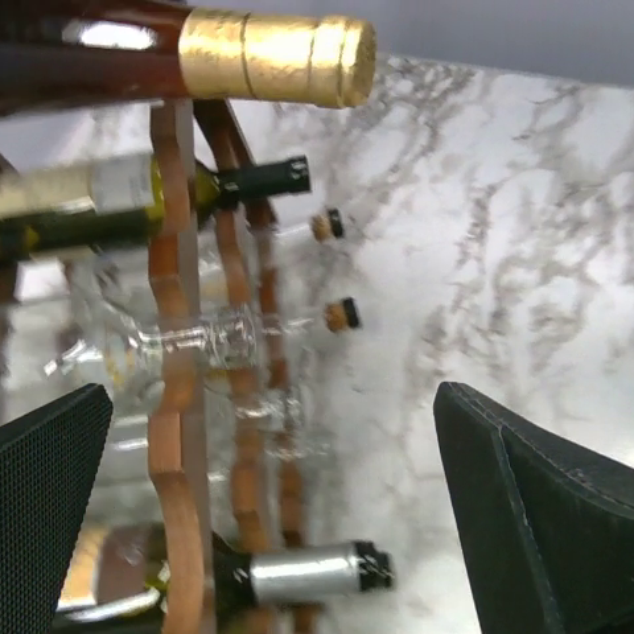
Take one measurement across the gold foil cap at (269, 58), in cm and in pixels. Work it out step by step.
Real size ~ 7.0 cm
Endpoints: (178, 53), (374, 64)
Size in pixels = sqrt((374 - 178)**2 + (64 - 53)**2) = 196 px
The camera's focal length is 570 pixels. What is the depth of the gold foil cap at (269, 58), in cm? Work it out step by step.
Depth = focal length * real size / size in pixels = 570 * 7.0 / 196 = 20.4 cm
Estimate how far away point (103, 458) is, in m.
0.350
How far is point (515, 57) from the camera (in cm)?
64.4
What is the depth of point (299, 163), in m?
0.439
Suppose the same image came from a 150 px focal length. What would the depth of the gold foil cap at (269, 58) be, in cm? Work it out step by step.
Depth = focal length * real size / size in pixels = 150 * 7.0 / 196 = 5.4 cm
